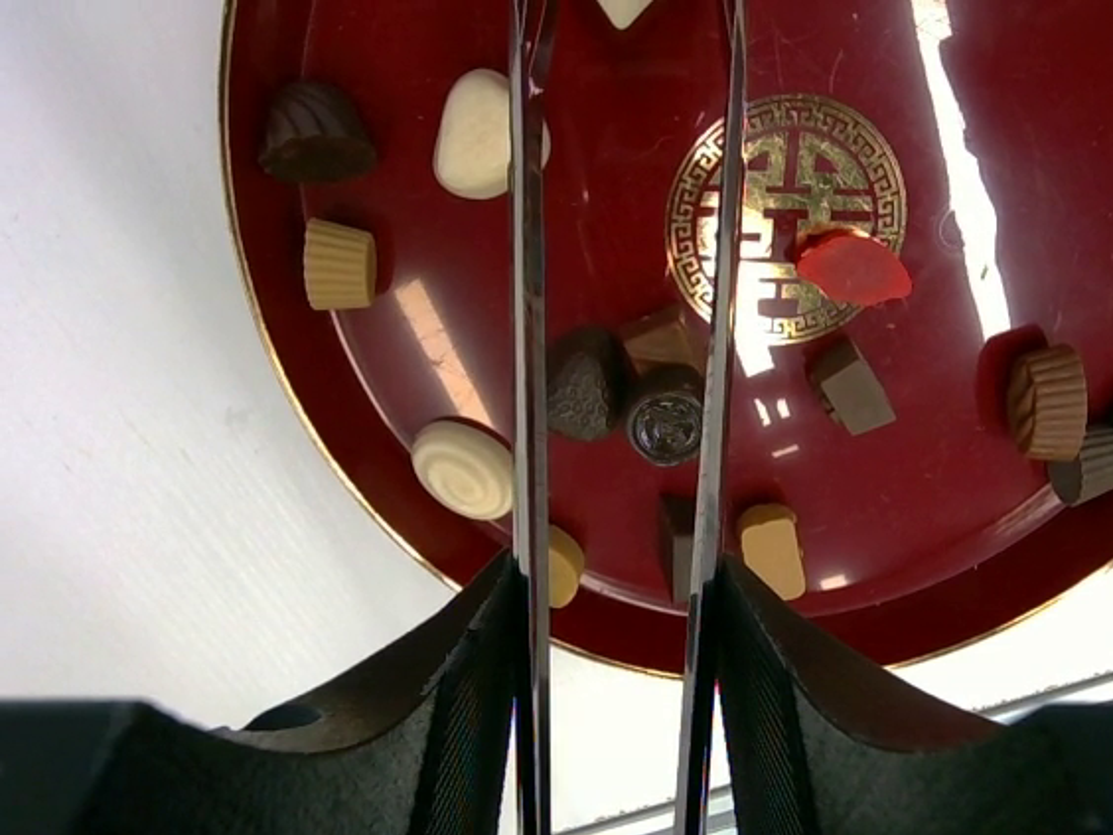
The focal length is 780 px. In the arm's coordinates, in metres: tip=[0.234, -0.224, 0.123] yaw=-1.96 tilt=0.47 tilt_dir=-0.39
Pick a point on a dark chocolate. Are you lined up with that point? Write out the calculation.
Dark chocolate: pixel (318, 143)
Going straight down, the gripper lands at: (618, 433)
Error right in the image ~ -0.077 m
Error up in the image ~ 0.077 m
Image right, in the arm's axes = (cos(yaw), sin(yaw)) = (cos(-1.96), sin(-1.96)) = (-0.379, -0.925)
Image up, in the arm's axes = (-sin(yaw), cos(yaw)) = (0.925, -0.379)
Move = error right * image right + error up * image up = -0.077 * (-0.379, -0.925) + 0.077 * (0.925, -0.379) = (0.100, 0.042) m
Target = tip + move = (0.234, -0.224) + (0.100, 0.042) = (0.334, -0.182) m
Length of the move = sqrt(0.100**2 + 0.042**2) = 0.108 m
Lined up (within 0.02 m)? 0.108 >= 0.02, so no
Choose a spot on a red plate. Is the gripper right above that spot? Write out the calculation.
Red plate: pixel (997, 139)
Going straight down, the gripper lands at: (618, 433)
Error right in the image ~ 0.106 m
Error up in the image ~ 0.078 m
Image right, in the arm's axes = (cos(yaw), sin(yaw)) = (cos(-1.96), sin(-1.96)) = (-0.379, -0.925)
Image up, in the arm's axes = (-sin(yaw), cos(yaw)) = (0.925, -0.379)
Move = error right * image right + error up * image up = 0.106 * (-0.379, -0.925) + 0.078 * (0.925, -0.379) = (0.032, -0.128) m
Target = tip + move = (0.234, -0.224) + (0.032, -0.128) = (0.266, -0.352) m
Length of the move = sqrt(0.032**2 + (-0.128)**2) = 0.132 m
Lined up (within 0.02 m)? 0.132 >= 0.02, so no
